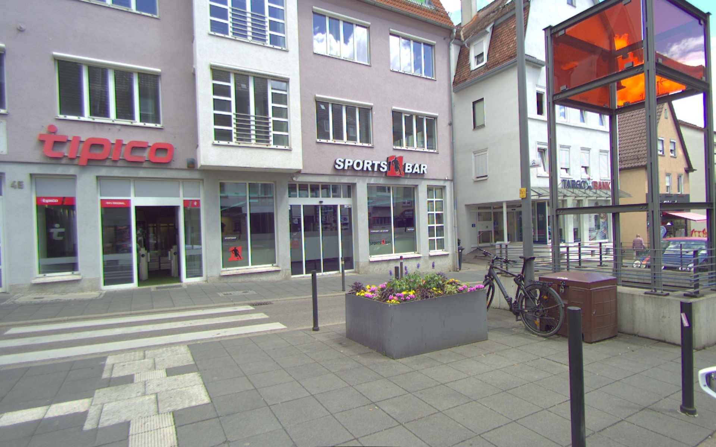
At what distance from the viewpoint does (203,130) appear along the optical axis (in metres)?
10.4

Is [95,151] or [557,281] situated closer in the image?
[557,281]

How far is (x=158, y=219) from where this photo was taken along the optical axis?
18193mm

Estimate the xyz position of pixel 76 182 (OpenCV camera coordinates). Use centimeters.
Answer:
(-738, -109, 952)

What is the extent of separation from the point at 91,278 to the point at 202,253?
2787 mm

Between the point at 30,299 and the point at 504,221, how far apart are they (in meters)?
19.3

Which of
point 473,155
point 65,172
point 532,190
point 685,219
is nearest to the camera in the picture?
point 65,172

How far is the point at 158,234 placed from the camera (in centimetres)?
1817

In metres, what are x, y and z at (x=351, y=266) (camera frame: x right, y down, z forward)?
(-0.36, 1.50, 14.03)

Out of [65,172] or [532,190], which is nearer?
[65,172]

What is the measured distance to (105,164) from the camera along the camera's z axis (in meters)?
9.85

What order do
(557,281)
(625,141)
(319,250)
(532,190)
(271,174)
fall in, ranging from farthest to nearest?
1. (625,141)
2. (532,190)
3. (319,250)
4. (271,174)
5. (557,281)

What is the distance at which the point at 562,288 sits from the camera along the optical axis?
5.22m

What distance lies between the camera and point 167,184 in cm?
1074

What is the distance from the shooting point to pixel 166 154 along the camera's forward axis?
10529mm

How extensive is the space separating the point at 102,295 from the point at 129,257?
175 cm

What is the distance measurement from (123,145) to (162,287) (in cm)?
387

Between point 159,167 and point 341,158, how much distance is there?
5872 mm

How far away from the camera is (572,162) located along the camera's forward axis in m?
21.1

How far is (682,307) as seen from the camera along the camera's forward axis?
481cm

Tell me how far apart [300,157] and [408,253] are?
5760 millimetres

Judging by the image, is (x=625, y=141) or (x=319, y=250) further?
(x=625, y=141)

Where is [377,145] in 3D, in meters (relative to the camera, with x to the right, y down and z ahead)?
(0.66, -3.03, 14.34)
